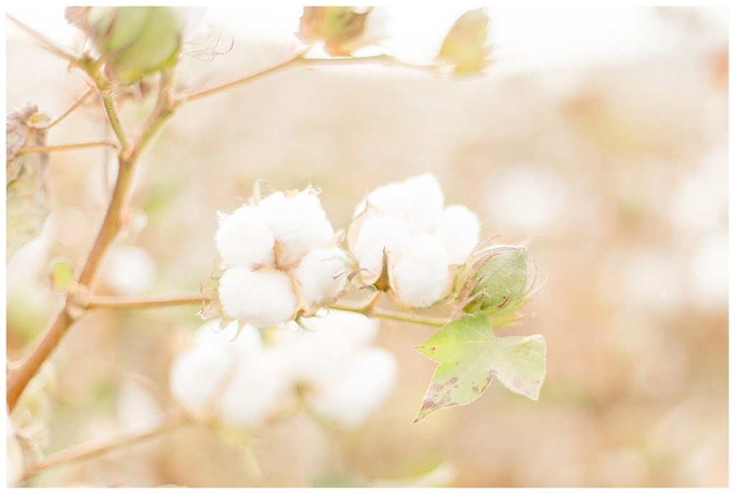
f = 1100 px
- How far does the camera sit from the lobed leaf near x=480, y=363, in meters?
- 0.561 m
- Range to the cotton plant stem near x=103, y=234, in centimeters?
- 62.2 cm
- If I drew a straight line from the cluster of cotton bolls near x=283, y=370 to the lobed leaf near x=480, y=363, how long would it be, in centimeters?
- 30.2 cm
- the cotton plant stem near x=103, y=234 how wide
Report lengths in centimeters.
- 0.9 cm
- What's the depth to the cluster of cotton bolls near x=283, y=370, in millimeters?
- 835 mm
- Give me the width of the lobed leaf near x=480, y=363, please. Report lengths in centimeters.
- 5.7 cm
